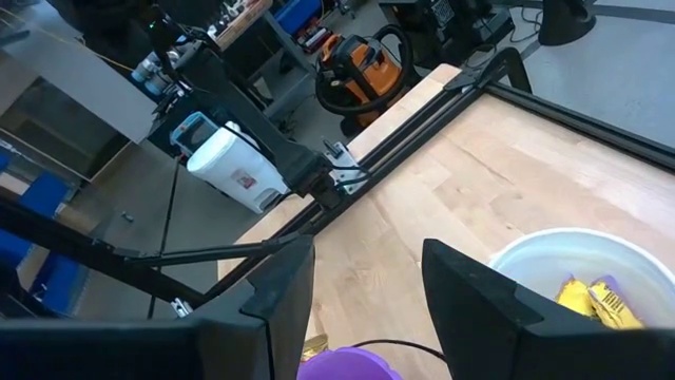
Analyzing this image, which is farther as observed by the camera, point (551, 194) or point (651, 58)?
point (651, 58)

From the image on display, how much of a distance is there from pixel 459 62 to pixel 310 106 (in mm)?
1350

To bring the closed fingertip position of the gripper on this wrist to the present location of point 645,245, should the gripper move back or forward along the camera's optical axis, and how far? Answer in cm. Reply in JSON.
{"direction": "forward", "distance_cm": 25.8}

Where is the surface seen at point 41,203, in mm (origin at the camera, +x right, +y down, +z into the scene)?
(-3112, 118, 3531)

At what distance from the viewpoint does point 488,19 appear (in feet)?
6.963

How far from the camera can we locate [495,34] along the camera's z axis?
6.967ft

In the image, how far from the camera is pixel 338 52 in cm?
204.3

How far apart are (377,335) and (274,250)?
297mm

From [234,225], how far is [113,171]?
10.544ft

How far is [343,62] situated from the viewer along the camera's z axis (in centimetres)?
204.2

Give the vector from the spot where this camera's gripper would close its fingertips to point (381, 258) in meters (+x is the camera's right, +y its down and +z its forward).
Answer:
(0.060, 0.093, 0.467)

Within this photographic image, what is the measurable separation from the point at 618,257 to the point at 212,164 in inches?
90.89

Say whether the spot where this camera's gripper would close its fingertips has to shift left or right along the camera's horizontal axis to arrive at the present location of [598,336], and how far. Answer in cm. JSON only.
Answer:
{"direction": "right", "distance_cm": 2.3}

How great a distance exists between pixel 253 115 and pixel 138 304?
305.0cm

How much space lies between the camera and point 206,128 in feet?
8.442

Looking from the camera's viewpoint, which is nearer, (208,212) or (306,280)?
(306,280)

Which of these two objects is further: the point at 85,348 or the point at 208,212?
the point at 208,212

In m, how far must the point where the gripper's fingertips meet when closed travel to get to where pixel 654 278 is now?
0.292

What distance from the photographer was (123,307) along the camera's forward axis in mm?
3072

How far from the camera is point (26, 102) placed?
13.348ft

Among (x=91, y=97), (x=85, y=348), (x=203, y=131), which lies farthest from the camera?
(x=91, y=97)

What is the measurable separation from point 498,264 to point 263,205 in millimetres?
2409

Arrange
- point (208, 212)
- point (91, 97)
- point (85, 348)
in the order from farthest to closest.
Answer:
point (91, 97)
point (208, 212)
point (85, 348)

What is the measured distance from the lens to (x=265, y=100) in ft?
10.015

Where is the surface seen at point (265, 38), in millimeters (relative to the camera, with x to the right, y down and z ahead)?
(-671, -1380, 3066)

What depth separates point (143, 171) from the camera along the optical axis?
5137 millimetres

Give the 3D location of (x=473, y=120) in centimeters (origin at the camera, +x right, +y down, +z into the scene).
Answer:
(24.9, -13.2, 63.6)
